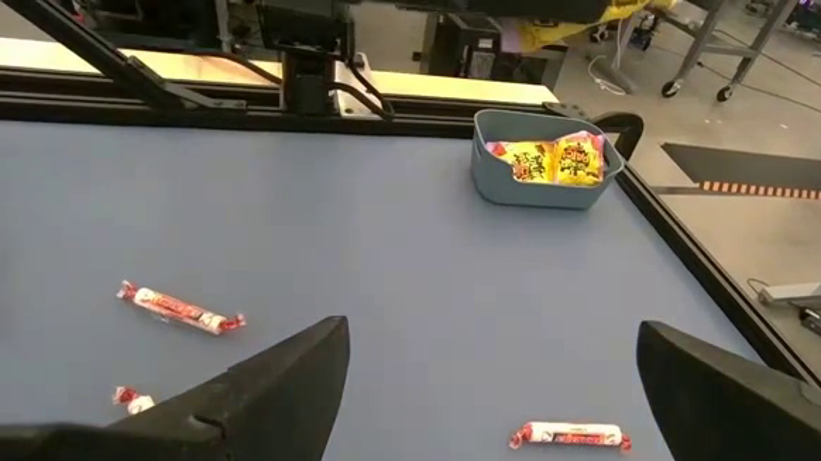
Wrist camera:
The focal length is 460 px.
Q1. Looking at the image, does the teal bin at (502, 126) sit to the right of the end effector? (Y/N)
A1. Y

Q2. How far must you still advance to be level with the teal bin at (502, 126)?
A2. 43.8 cm

